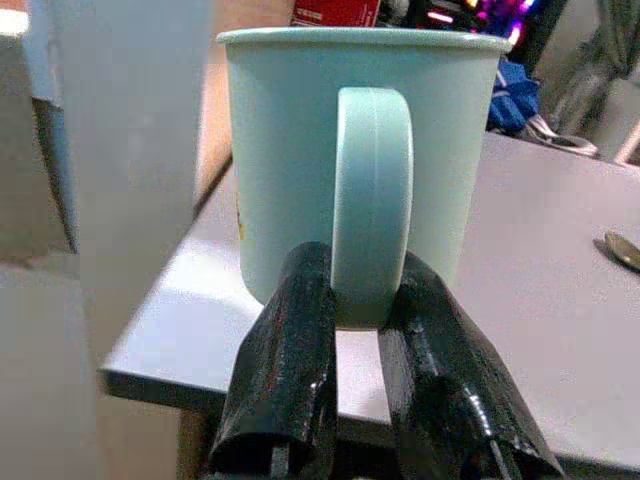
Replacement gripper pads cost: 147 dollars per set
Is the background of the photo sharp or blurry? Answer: The background looks rather blurry.
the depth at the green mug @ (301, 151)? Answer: The photo places the green mug @ (301, 151) at a depth of 0.10 m.
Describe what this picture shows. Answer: A black two-fingered gripper is closed around the handle of a pale green mug near the edge of a light-coloured table, with a spoon off to the right and some clutter in the background.
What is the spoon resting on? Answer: The spoon is resting on the light-coloured tabletop.
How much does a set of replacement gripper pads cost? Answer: A set of replacement gripper pads costs 147 dollars.
